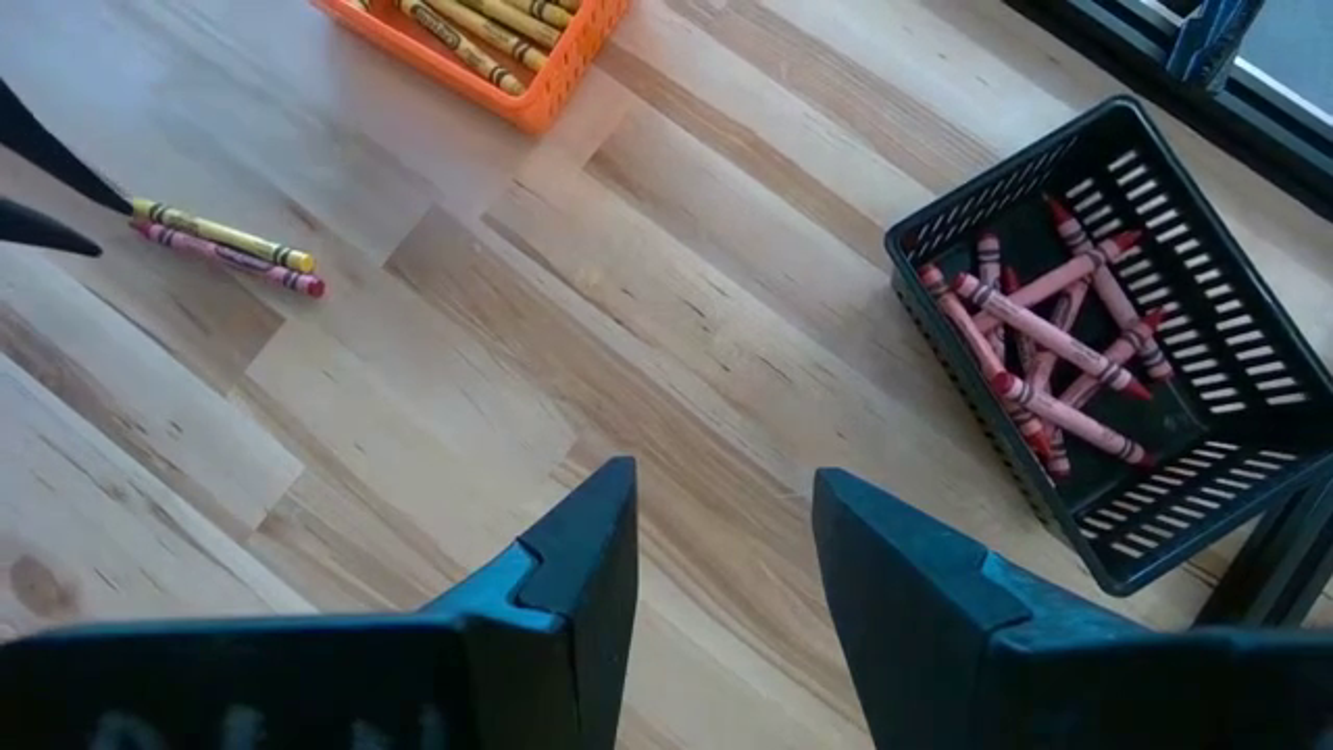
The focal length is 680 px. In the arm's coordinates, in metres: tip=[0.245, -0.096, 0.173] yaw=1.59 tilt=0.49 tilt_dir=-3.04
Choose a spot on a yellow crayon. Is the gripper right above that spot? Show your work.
Yellow crayon: pixel (284, 257)
Going straight down, the gripper lands at: (722, 475)
Offset right in the image ≈ -0.195 m
Offset up in the image ≈ 0.096 m
Image right, in the arm's axes = (cos(yaw), sin(yaw)) = (cos(1.59), sin(1.59)) = (-0.019, 1.000)
Image up, in the arm's axes = (-sin(yaw), cos(yaw)) = (-1.000, -0.019)
Move = offset right · image right + offset up · image up = -0.195 · (-0.019, 1.000) + 0.096 · (-1.000, -0.019) = (-0.092, -0.197) m
Target = tip + move = (0.245, -0.096) + (-0.092, -0.197) = (0.153, -0.293) m
Distance to move = √((-0.092)² + (-0.197)²) = 0.217 m
Lined up (within 0.02 m)? 0.217 ≥ 0.02, so no
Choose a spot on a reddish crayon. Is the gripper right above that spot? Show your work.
Reddish crayon: pixel (984, 294)
Going straight down, the gripper lands at: (722, 475)
Offset right in the image ≈ 0.106 m
Offset up in the image ≈ 0.073 m
Image right, in the arm's axes = (cos(yaw), sin(yaw)) = (cos(1.59), sin(1.59)) = (-0.019, 1.000)
Image up, in the arm's axes = (-sin(yaw), cos(yaw)) = (-1.000, -0.019)
Move = offset right · image right + offset up · image up = 0.106 · (-0.019, 1.000) + 0.073 · (-1.000, -0.019) = (-0.075, 0.105) m
Target = tip + move = (0.245, -0.096) + (-0.075, 0.105) = (0.170, 0.009) m
Distance to move = √((-0.075)² + 0.105²) = 0.129 m
Lined up (within 0.02 m)? 0.129 ≥ 0.02, so no
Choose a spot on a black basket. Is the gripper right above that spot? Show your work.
Black basket: pixel (1234, 423)
Going straight down, the gripper lands at: (722, 475)
Offset right in the image ≈ 0.211 m
Offset up in the image ≈ 0.021 m
Image right, in the arm's axes = (cos(yaw), sin(yaw)) = (cos(1.59), sin(1.59)) = (-0.019, 1.000)
Image up, in the arm's axes = (-sin(yaw), cos(yaw)) = (-1.000, -0.019)
Move = offset right · image right + offset up · image up = 0.211 · (-0.019, 1.000) + 0.021 · (-1.000, -0.019) = (-0.025, 0.211) m
Target = tip + move = (0.245, -0.096) + (-0.025, 0.211) = (0.220, 0.115) m
Distance to move = √((-0.025)² + 0.211²) = 0.212 m
Lined up (within 0.02 m)? 0.212 ≥ 0.02, so no
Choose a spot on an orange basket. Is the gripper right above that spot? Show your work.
Orange basket: pixel (538, 107)
Going straight down, the gripper lands at: (722, 475)
Offset right in the image ≈ -0.076 m
Offset up in the image ≈ 0.152 m
Image right, in the arm's axes = (cos(yaw), sin(yaw)) = (cos(1.59), sin(1.59)) = (-0.019, 1.000)
Image up, in the arm's axes = (-sin(yaw), cos(yaw)) = (-1.000, -0.019)
Move = offset right · image right + offset up · image up = -0.076 · (-0.019, 1.000) + 0.152 · (-1.000, -0.019) = (-0.151, -0.079) m
Target = tip + move = (0.245, -0.096) + (-0.151, -0.079) = (0.094, -0.175) m
Distance to move = √((-0.151)² + (-0.079)²) = 0.170 m
Lined up (within 0.02 m)? 0.170 ≥ 0.02, so no
